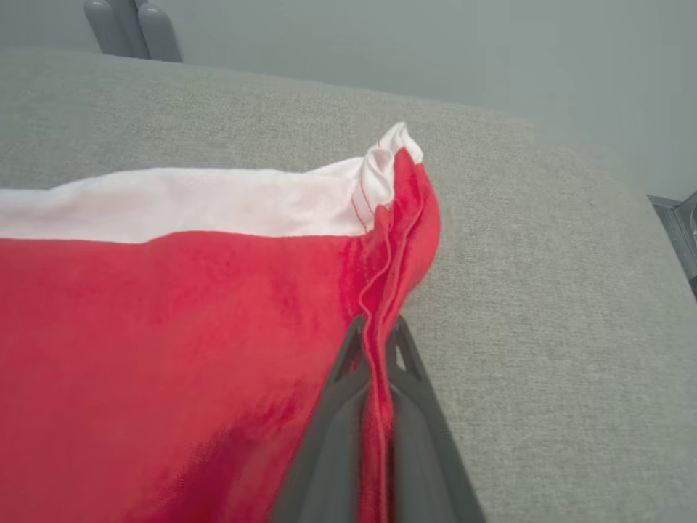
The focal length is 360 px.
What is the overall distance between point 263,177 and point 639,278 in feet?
0.68

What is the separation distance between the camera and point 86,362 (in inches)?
5.12

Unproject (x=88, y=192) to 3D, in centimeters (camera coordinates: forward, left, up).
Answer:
(16.0, 11.1, 2.9)

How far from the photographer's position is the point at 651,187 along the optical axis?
0.66 meters

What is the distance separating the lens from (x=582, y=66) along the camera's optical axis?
20.13 inches

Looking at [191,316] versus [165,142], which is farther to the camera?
[165,142]

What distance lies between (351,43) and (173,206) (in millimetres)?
465

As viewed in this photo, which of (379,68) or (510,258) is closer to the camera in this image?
(510,258)

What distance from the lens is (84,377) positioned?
128 millimetres

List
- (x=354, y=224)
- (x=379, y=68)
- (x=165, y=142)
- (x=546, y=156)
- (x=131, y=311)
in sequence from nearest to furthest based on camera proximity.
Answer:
(x=131, y=311), (x=354, y=224), (x=165, y=142), (x=546, y=156), (x=379, y=68)

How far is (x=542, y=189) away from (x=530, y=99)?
17.61 inches

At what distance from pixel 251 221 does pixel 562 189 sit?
0.18 metres

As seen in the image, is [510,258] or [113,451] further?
[510,258]

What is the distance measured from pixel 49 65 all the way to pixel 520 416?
31.5 centimetres

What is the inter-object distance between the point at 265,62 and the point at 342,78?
116 millimetres

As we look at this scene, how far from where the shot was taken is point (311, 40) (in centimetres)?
52.8

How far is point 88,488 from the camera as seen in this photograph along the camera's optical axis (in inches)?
4.42

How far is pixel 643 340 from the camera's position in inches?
6.40

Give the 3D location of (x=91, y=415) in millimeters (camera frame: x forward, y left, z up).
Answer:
(122, 88, -53)

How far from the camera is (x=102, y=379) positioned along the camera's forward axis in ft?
0.42

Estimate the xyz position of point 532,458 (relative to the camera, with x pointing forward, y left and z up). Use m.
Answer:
(0.125, -0.070, -0.074)

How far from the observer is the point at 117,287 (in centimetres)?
14.4

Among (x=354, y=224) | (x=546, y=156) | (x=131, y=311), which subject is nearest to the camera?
(x=131, y=311)
